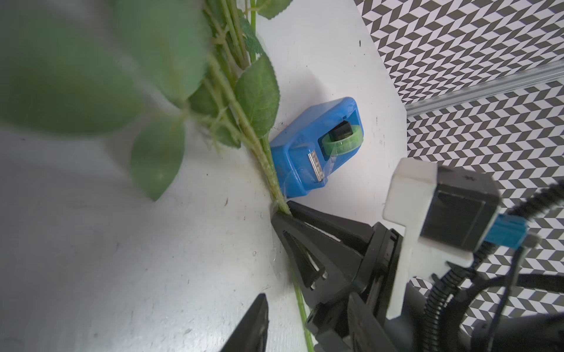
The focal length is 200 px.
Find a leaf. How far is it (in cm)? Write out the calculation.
Position in the image: (157, 152)
Edges: (151, 198), (162, 120)
Size in the image = √((162 − 151)² + (198 − 120)²) = 79 px
True size ≈ 4.2 cm
Distance = focal length × true size / size in the image = 200 × 4.2 / 79 = 10.6 cm
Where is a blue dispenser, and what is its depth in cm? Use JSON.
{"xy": [316, 143], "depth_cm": 18.5}
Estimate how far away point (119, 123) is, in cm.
9.7
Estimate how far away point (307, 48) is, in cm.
25.5
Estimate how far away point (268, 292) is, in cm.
18.0
